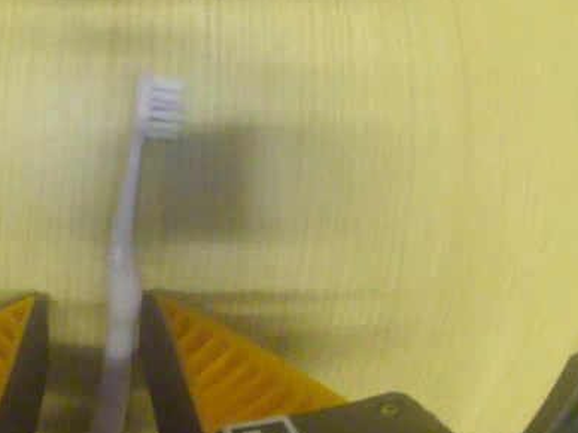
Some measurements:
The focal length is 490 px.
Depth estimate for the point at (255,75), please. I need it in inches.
6
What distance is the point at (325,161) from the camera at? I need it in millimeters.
155
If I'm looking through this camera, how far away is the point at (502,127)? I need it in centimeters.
18
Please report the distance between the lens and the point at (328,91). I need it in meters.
0.15
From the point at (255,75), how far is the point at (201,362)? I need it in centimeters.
10
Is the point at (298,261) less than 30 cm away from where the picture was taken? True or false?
true
